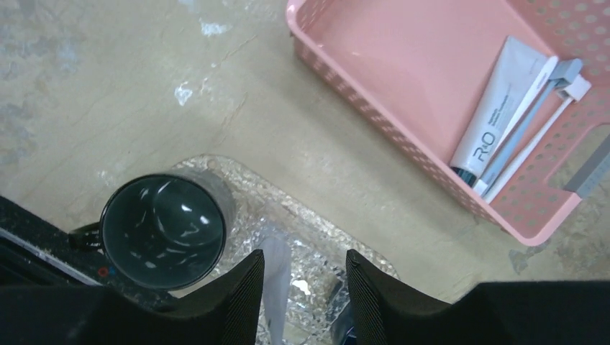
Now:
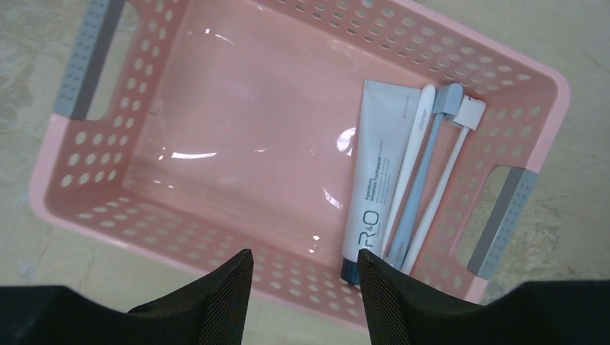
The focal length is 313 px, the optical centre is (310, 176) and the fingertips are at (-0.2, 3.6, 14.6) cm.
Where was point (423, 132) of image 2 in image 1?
[538, 90]
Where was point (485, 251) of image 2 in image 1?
[585, 176]
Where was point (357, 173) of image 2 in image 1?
[484, 102]
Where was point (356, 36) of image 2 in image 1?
out of view
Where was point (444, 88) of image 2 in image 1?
[565, 62]
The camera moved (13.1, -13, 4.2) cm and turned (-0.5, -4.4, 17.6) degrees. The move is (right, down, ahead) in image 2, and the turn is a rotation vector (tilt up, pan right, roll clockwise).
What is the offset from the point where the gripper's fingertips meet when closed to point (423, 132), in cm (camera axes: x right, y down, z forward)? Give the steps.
In image 1: (538, 90)
Lens distortion: small
Corrected for the turn = (538, 90) rotated by (0.5, 4.4, -17.6) degrees = (537, 9)
Parallax in y = 9 - 132 = -123 px
Pixels from centre = 9 - 176 = -167 px
Depth = (focal length × move down - pixels from centre × move ahead) / parallax = (313 × (-13) - (-167) × 4.2) / (-123) = (-4069 - (-701.4)) / (-123) = -3367.6 / (-123) = 27.4 cm
Right of the camera = (x - centre x) × depth / focal length = (423 - 310) × 27.4 / 313 = 9.9 cm
Down from the camera = (y - centre y) × depth / focal length = (132 - 176) × 27.4 / 313 = -3.9 cm
Offset = (right, down, depth) - fingertips = (9.9, -3.9, 27.4) - (-0.2, 3.6, 14.6) = (10.1, -7.5, 12.8) cm
Would the fingertips close on that exact spot? no
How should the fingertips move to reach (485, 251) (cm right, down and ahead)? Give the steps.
In image 1: (585, 176)
Lens distortion: small
Corrected for the turn = (585, 176) rotated by (0.5, 4.4, -17.6) degrees = (616, 80)
Parallax in y = 80 - 251 = -171 px
Pixels from centre = 80 - 176 = -96 px
Depth = (focal length × move down - pixels from centre × move ahead) / parallax = (313 × (-13) - (-96) × 4.2) / (-171) = (-4069 - (-403.2)) / (-171) = -3665.8 / (-171) = 21.4 cm
Right of the camera ≈ 12.1 cm
Down from the camera ≈ 5.2 cm
Offset = (right, down, depth) - fingertips = (12.1, 5.2, 21.4) - (-0.2, 3.6, 14.6) = (12.3, 1.6, 6.8) cm
Would the fingertips close on that exact spot? no
